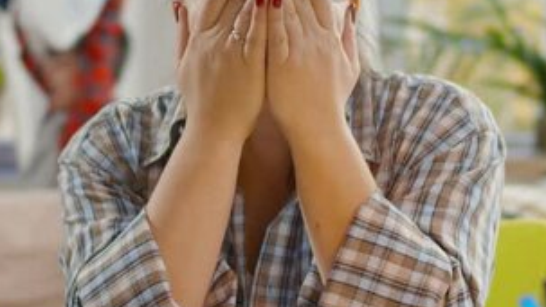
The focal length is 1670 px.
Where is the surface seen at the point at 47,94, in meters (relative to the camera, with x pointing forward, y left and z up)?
(3.36, 0.45, 0.12)

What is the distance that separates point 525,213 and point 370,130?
5.10 ft

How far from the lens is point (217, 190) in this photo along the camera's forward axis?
150cm

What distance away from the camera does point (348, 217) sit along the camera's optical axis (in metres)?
1.48

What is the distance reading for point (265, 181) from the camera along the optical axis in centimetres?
166

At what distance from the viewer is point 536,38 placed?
378 centimetres

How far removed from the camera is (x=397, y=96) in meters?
1.66

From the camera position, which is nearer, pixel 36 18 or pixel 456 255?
pixel 456 255

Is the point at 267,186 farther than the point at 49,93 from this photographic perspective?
No

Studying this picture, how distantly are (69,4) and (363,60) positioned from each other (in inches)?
63.5

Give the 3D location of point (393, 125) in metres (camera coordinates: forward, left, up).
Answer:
(1.64, -0.12, 0.03)

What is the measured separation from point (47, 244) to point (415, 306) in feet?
5.18

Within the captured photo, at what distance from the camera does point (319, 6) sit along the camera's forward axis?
5.08ft

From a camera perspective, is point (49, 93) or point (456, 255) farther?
point (49, 93)

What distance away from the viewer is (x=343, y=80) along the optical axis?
5.09ft

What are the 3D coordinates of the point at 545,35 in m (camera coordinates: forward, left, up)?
(3.79, -0.62, 0.27)

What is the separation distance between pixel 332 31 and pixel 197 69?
13 cm

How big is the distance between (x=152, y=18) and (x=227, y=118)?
2.13 meters

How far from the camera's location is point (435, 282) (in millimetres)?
1454

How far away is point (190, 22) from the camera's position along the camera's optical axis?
1.57 metres

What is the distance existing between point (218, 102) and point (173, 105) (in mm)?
156
